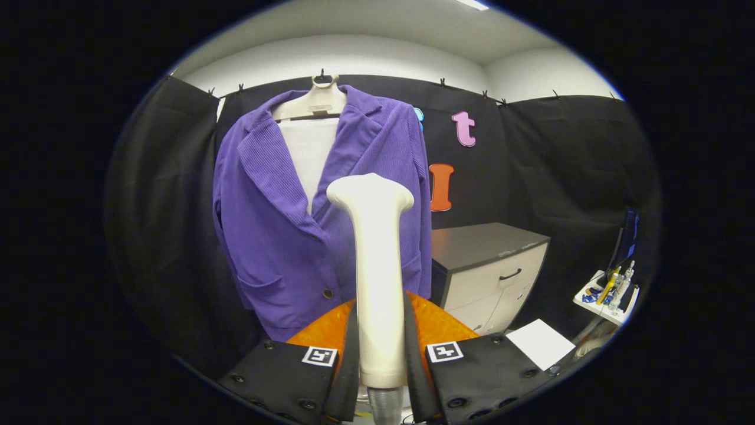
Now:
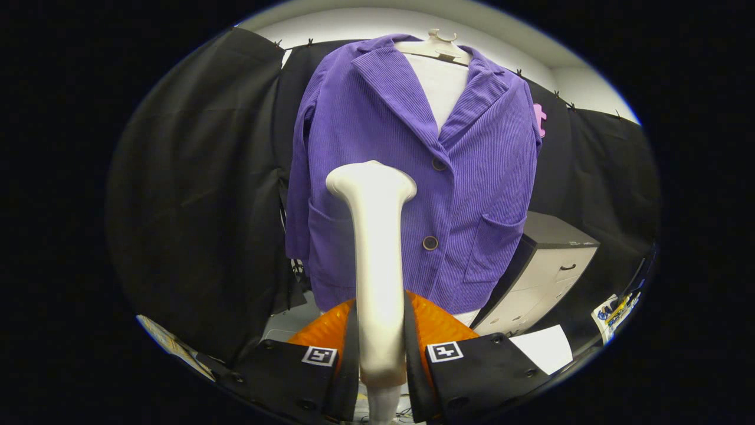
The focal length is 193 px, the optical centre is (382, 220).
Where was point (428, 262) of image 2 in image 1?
[333, 308]
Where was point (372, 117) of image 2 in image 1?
[259, 204]
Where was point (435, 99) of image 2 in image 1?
[305, 171]
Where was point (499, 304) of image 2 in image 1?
hidden
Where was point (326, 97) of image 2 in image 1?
[226, 189]
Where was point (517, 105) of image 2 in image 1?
[392, 145]
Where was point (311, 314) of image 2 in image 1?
hidden
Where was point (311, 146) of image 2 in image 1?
[226, 234]
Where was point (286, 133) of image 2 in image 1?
hidden
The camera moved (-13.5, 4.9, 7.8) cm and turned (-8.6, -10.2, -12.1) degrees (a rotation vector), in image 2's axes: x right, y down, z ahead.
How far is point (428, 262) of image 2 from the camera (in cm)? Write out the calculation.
Same point in image 1: (333, 308)
Lens distortion: too large to triangulate
Estimated depth ~ 28.4 cm
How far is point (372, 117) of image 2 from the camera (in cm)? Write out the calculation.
Same point in image 1: (259, 204)
Lens distortion: too large to triangulate
Estimated depth ~ 23.8 cm
